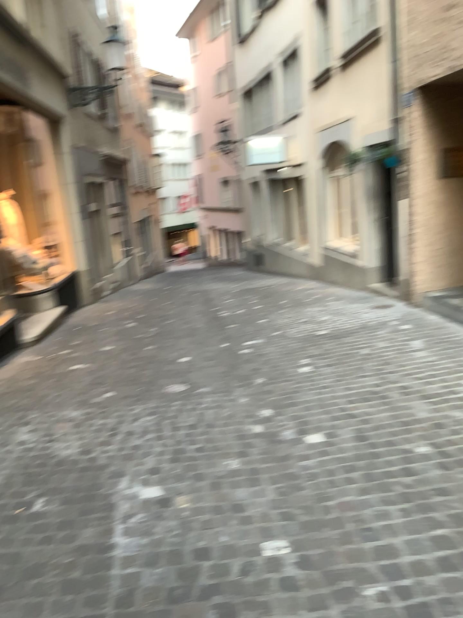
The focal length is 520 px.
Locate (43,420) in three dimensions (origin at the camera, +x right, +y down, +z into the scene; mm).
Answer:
(-1368, 816, 3736)

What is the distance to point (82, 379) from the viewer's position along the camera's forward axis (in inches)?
182

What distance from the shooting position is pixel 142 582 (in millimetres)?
2039

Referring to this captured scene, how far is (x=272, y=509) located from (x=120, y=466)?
98 cm

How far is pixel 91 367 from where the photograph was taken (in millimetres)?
4984

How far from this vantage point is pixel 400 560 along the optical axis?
209cm

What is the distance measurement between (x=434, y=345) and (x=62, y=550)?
12.1 feet

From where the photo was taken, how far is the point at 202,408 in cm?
384

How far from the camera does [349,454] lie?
2.96 meters

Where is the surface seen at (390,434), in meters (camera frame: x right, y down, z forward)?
(0.96, 0.78, 3.14)

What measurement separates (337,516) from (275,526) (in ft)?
0.98

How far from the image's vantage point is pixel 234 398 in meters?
4.00

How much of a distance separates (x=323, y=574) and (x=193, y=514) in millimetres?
699

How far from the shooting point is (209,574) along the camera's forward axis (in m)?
2.06

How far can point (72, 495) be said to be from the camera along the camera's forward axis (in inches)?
106

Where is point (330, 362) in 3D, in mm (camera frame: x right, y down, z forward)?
(877, 492, 4625)

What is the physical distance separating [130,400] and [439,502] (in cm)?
240
